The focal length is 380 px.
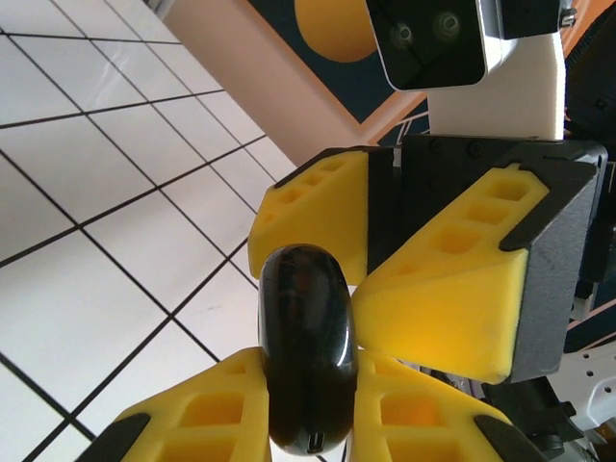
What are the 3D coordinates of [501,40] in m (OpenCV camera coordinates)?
(0.064, -0.062, 0.122)

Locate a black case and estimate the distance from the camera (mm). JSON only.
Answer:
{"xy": [308, 346], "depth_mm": 71}

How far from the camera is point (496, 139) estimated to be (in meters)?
0.130

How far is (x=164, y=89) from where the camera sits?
1.628ft

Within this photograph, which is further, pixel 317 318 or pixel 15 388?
pixel 15 388

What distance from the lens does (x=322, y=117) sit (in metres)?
0.672

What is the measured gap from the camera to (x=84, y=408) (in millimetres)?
227

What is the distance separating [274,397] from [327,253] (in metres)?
0.034

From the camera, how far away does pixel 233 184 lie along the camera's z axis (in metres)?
0.479

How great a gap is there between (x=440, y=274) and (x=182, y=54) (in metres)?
0.630

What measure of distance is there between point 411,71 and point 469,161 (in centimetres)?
3.9

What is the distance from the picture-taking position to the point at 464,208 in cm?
10.0

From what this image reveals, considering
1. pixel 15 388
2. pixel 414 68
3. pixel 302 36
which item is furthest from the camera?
pixel 302 36

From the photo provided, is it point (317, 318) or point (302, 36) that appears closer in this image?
point (317, 318)

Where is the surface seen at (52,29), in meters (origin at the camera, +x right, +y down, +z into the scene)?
(-0.277, -0.222, 0.411)

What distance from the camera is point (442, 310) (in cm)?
8.4

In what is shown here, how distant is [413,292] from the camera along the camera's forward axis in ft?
0.275

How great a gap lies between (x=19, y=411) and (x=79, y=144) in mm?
230
